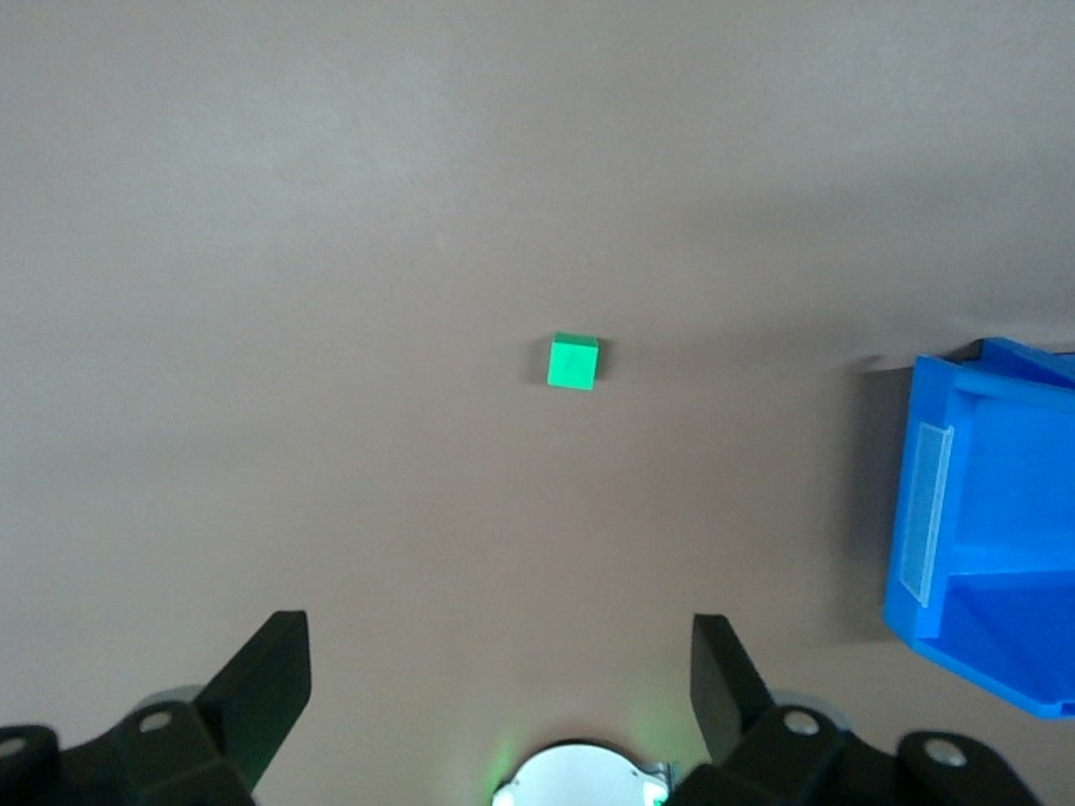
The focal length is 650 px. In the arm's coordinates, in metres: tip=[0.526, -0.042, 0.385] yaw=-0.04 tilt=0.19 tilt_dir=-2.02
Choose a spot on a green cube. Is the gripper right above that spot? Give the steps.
Green cube: pixel (573, 360)
Where the gripper would land: (564, 368)
Gap right in the picture ≈ 0.008 m
Gap up in the picture ≈ 0.007 m
Picture right, in the arm's axes = (cos(yaw), sin(yaw)) = (cos(-0.04), sin(-0.04)) = (0.999, -0.040)
Picture up, in the arm's axes = (-sin(yaw), cos(yaw)) = (0.040, 0.999)
Move = gap right * picture right + gap up * picture up = 0.008 * (0.999, -0.040) + 0.007 * (0.040, 0.999) = (0.008, 0.007) m
Target = tip + move = (0.526, -0.042) + (0.008, 0.007) = (0.534, -0.035) m
Distance to move = sqrt(0.008^2 + 0.007^2) = 0.011 m
Lined up (within 0.02 m)? 0.011 < 0.02, so yes
